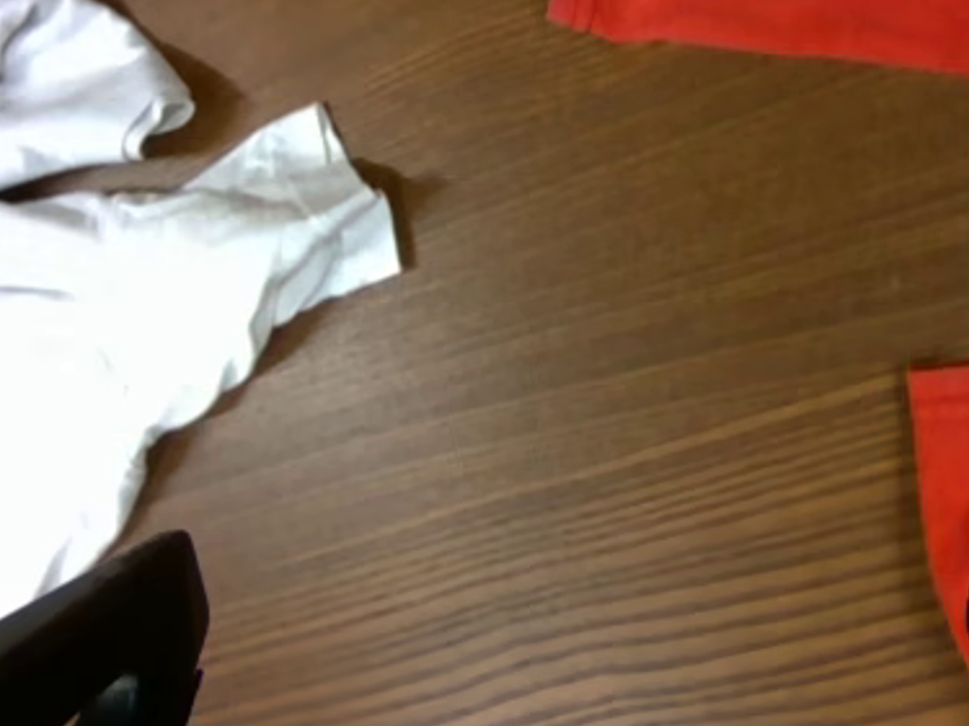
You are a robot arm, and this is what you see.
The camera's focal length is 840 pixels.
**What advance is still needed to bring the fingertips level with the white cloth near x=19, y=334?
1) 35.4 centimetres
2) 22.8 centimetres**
2) 22.8 centimetres

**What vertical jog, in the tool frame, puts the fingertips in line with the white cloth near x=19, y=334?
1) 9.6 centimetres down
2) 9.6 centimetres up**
1) 9.6 centimetres down

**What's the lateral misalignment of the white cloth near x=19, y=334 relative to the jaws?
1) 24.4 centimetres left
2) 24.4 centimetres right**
1) 24.4 centimetres left

